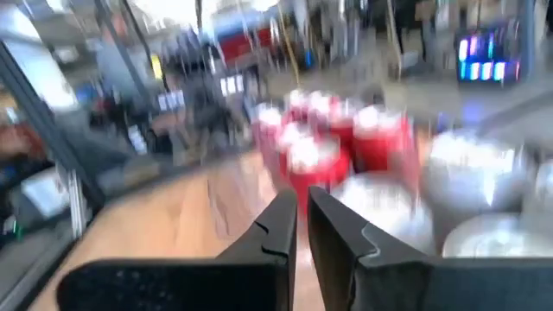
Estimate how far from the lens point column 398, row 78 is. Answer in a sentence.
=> Point column 398, row 78 has a depth from the camera of 166.3 inches.
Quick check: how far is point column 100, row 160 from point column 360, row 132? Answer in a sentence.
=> The segment joining point column 100, row 160 and point column 360, row 132 has a length of 27.8 inches.
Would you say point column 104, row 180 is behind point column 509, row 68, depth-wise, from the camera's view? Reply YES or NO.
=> NO
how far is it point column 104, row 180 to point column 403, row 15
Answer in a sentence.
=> The distance of point column 104, row 180 from point column 403, row 15 is about 167.8 inches.
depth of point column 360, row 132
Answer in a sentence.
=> Looking through the camera, point column 360, row 132 is about 11.9 inches away.
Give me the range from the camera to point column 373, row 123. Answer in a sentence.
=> From where the picture was taken, point column 373, row 123 is about 12.2 inches away.
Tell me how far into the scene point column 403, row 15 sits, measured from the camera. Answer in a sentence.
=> Point column 403, row 15 sits 150.0 inches from the camera.
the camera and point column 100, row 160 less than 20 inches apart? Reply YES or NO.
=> NO
